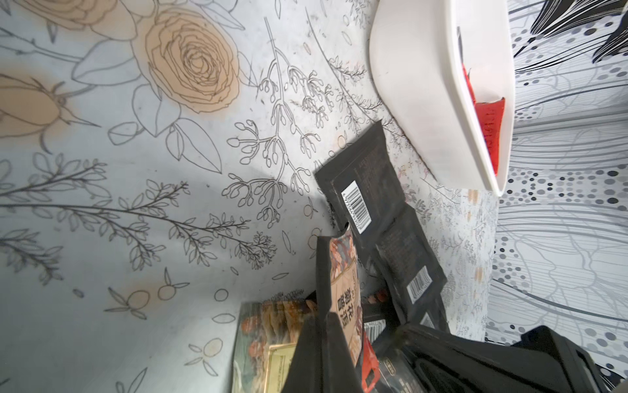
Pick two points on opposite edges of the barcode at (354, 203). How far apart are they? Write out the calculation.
Actual size ~ 3.5 cm
Endpoints: (347, 186), (365, 228)
Size in the image = sqrt((365 - 347)**2 + (228 - 186)**2) = 46 px
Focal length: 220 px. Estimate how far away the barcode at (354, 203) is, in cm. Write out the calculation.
Distance = focal length * actual size / size in the image = 220 * 3.5 / 46 = 16.7 cm
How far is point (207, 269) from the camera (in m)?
0.101
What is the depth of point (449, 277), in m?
0.342
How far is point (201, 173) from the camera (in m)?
0.098
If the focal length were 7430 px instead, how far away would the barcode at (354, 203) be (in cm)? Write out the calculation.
Distance = focal length * actual size / size in the image = 7430 * 3.5 / 46 = 565.3 cm
